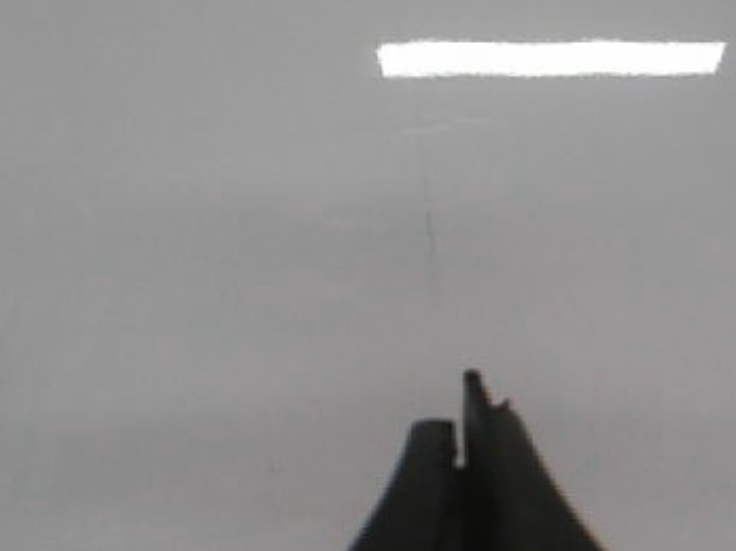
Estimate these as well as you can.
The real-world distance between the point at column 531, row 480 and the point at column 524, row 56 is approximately 22.2 centimeters.
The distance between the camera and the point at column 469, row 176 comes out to 30.8 centimeters.
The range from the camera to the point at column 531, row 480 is 9.6 centimeters.
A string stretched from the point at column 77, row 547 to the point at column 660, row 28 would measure 23.7 centimeters.
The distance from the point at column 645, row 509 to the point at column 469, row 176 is 11.5 centimeters.
